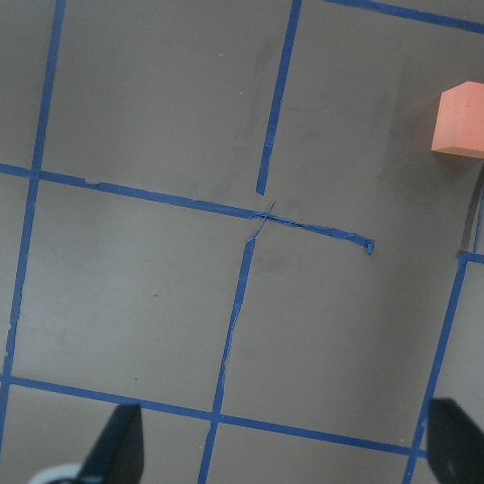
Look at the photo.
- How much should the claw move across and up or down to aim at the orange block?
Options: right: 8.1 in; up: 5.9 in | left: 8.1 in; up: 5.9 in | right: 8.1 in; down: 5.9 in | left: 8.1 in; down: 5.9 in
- right: 8.1 in; up: 5.9 in
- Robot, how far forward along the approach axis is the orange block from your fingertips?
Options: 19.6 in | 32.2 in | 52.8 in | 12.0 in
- 12.0 in
